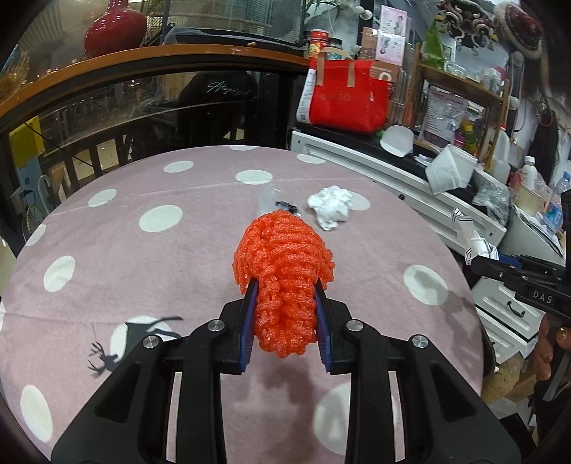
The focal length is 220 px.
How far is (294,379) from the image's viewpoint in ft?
0.472

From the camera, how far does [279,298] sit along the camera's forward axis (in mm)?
99

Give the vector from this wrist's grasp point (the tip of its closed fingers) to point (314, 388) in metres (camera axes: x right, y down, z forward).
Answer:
(0.022, 0.088, 0.008)

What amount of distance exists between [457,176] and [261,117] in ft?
3.705

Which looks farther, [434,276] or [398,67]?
[398,67]

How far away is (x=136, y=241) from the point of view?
0.243m

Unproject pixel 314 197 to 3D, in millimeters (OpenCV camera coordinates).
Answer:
(43, -51, 326)

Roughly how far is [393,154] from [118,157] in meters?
1.136

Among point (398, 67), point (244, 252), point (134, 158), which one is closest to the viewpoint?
point (244, 252)

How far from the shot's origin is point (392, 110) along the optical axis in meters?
0.704

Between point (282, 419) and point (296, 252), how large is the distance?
0.126 m

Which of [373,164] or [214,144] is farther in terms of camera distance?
[214,144]

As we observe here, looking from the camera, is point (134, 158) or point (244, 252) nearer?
point (244, 252)

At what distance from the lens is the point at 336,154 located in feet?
2.194

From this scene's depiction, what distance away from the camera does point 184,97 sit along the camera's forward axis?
0.946m

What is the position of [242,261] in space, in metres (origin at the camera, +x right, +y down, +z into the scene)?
(-0.026, 0.018, 0.128)

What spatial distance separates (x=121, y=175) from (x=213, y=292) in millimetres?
415

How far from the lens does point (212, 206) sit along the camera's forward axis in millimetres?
320

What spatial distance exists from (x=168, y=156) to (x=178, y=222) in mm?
310

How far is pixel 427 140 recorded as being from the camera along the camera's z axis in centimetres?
63.0

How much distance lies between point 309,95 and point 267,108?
0.597 meters

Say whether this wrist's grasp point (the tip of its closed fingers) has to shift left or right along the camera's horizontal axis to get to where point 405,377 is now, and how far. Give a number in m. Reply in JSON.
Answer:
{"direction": "right", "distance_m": 0.042}

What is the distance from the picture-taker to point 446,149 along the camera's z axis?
0.447m

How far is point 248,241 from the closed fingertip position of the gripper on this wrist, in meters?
0.036

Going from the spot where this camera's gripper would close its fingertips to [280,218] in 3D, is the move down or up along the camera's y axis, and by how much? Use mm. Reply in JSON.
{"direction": "up", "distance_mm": 43}

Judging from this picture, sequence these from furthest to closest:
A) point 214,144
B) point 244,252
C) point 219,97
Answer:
point 214,144
point 219,97
point 244,252

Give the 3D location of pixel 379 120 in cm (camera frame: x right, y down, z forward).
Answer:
(31.8, -37.9, 63.8)
